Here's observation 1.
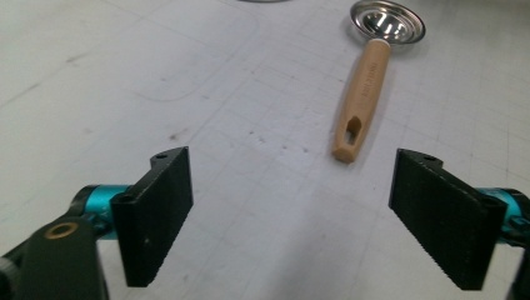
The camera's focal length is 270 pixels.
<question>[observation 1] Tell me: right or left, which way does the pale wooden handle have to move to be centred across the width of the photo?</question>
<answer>left</answer>
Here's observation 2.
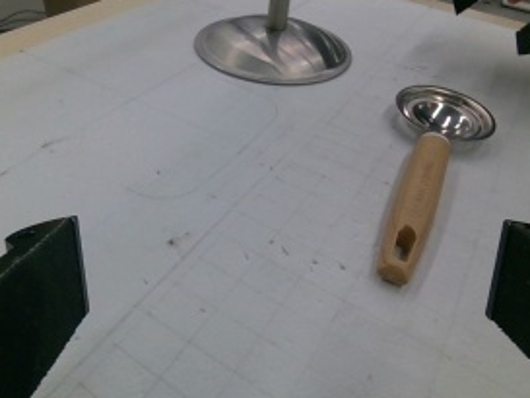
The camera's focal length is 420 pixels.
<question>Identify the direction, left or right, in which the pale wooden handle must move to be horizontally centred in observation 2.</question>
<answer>left</answer>
